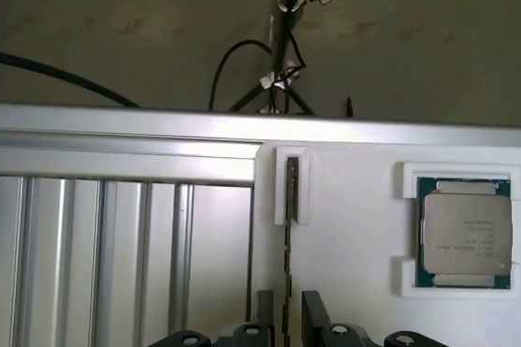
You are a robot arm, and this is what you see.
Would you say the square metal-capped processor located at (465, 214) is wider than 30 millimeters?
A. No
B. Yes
B.

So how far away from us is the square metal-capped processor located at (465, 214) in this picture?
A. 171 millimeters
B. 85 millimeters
A.

